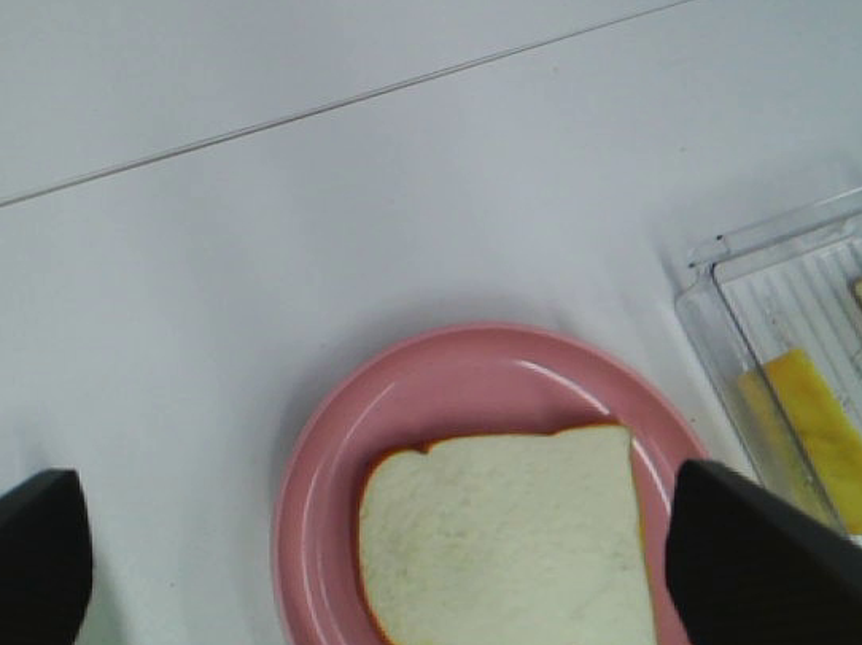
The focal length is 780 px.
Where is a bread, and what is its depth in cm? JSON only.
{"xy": [500, 547], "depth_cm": 34.8}
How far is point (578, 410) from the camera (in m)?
0.385
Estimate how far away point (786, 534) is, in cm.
9.4
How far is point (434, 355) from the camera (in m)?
0.380
